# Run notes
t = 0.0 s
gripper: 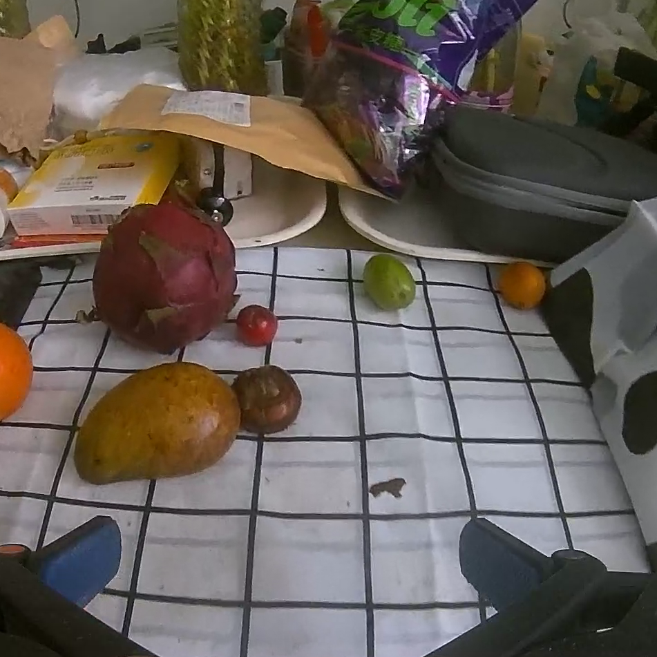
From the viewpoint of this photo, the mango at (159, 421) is 20.2 centimetres away.
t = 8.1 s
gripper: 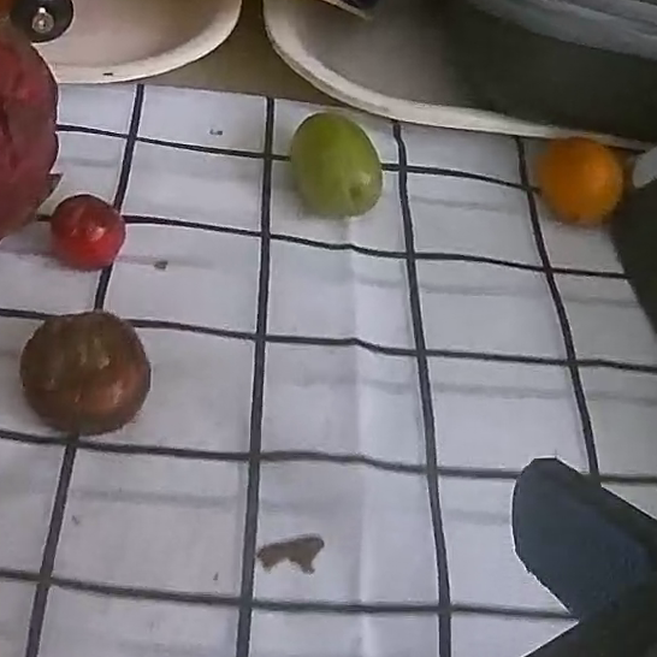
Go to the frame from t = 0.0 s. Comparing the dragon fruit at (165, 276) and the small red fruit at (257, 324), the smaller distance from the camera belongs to the dragon fruit.
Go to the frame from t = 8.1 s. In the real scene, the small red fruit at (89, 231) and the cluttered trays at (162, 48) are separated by 9.8 centimetres, point to point.
